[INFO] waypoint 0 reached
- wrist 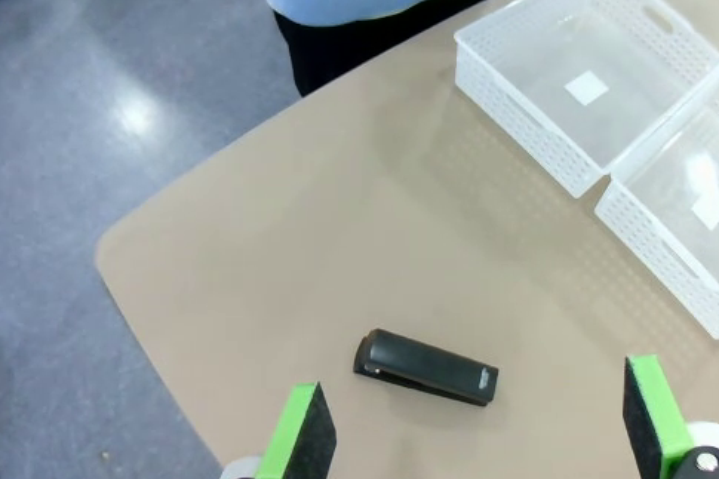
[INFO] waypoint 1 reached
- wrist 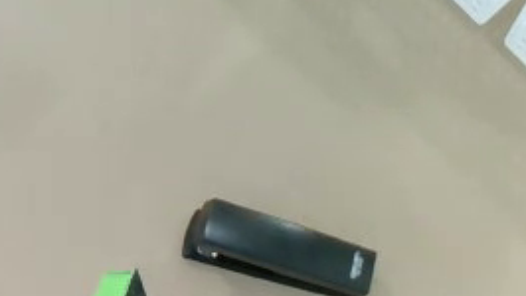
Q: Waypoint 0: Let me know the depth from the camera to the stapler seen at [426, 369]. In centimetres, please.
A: 41.3 centimeters
